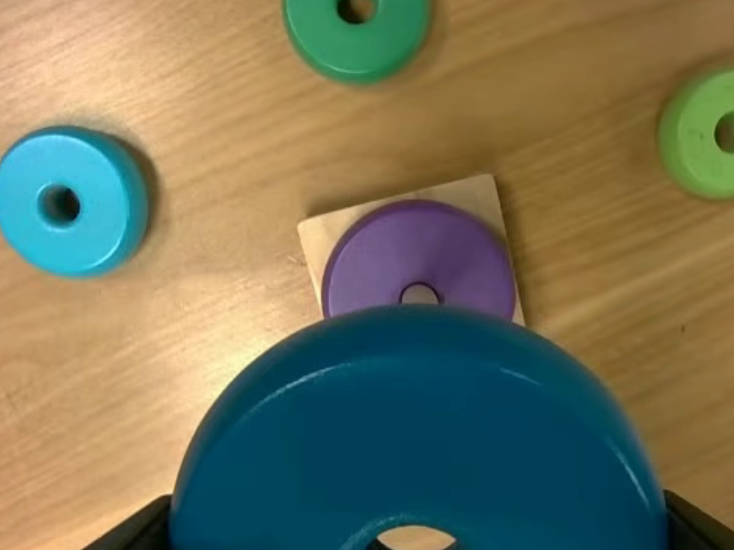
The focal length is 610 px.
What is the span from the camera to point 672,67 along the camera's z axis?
258mm

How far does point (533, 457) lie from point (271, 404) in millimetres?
32

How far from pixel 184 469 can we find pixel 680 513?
6.3cm

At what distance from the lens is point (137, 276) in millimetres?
282

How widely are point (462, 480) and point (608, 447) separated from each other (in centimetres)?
1.8

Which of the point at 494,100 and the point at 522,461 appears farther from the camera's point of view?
the point at 494,100

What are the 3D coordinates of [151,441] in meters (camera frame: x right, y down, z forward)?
(-0.103, 0.080, 0.294)

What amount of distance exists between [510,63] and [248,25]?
111 millimetres

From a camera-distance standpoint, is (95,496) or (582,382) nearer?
(582,382)

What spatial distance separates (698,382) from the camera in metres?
0.279

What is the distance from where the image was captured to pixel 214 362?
0.287m

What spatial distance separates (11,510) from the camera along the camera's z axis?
30.2 cm

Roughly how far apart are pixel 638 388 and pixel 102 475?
0.860ft

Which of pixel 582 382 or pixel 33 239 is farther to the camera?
pixel 33 239

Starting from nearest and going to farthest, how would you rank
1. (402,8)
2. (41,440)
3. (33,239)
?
(402,8) < (33,239) < (41,440)

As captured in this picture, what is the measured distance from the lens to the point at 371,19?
0.242 metres

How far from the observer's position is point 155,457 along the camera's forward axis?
0.295 m

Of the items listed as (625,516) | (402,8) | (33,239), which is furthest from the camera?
(33,239)

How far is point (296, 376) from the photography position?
0.236ft

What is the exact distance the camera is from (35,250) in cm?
26.3

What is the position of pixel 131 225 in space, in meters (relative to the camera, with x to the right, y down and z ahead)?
(-0.098, -0.021, 0.262)

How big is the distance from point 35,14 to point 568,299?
25.9cm

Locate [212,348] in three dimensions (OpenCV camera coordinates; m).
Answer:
(-0.071, 0.034, 0.286)
